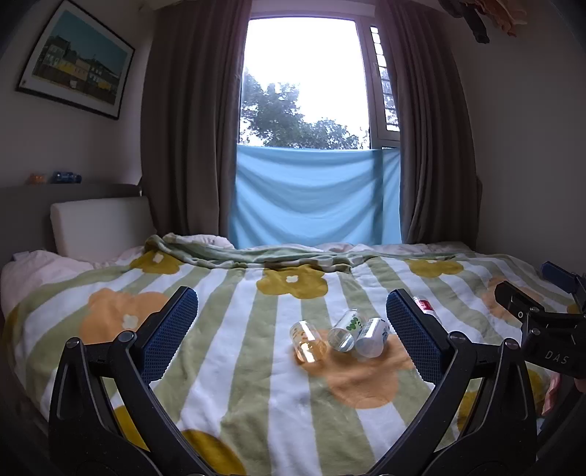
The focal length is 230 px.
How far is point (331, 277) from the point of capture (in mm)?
761

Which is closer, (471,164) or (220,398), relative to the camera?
(220,398)

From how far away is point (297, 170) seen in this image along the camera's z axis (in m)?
1.31

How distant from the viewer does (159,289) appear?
1.819 ft

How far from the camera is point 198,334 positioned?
0.44 m

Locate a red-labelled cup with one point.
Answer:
(427,309)

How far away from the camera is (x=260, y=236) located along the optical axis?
134.5cm

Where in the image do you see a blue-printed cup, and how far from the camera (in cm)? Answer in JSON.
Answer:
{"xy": [372, 336], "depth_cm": 38.0}

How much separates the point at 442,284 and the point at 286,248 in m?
0.63

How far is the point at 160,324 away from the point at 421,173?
133.7 cm

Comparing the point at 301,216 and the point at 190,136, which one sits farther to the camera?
the point at 301,216

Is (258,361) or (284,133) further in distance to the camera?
(284,133)

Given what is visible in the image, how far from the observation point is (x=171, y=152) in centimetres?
108.9

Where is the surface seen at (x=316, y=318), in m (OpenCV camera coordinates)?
(0.059, 0.238, 0.546)

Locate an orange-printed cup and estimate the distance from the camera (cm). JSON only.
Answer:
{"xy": [307, 341], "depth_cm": 39.1}

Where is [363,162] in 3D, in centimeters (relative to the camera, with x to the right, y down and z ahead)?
(42.8, -38.8, 131.3)

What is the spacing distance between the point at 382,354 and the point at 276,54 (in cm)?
167.7

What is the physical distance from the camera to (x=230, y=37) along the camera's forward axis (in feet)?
3.23

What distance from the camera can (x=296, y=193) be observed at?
1322 mm

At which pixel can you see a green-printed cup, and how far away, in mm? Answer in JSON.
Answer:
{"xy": [346, 330], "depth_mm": 408}

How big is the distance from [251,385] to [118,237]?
906 mm
